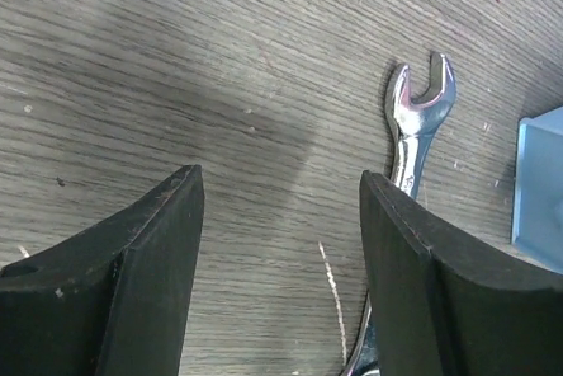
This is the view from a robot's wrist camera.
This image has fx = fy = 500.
Operator: Which image direction, right or left, takes a centred tool away from the silver spanner?
Robot: left
Operator: If the goal is to get the silver spanner nearer the photo's vertical midline, should I tap its left or right side?
Robot: right
